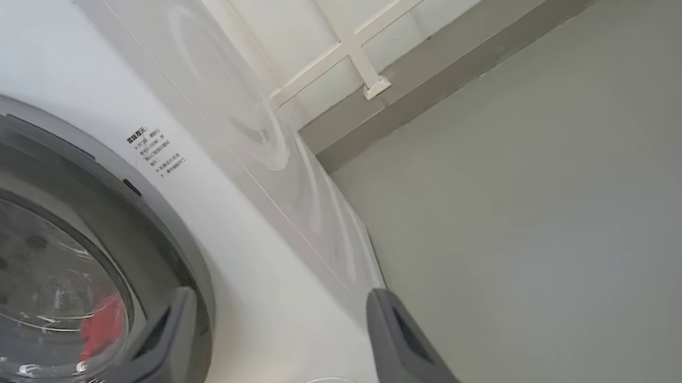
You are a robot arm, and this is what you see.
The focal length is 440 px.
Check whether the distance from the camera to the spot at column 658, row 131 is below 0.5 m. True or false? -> False
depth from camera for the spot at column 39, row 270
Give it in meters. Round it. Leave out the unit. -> 0.50
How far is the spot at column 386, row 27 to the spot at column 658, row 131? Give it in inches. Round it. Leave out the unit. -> 29
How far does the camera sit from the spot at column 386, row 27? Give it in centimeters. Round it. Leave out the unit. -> 130
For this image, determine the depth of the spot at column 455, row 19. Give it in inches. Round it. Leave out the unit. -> 56
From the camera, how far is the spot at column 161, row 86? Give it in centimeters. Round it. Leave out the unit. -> 38
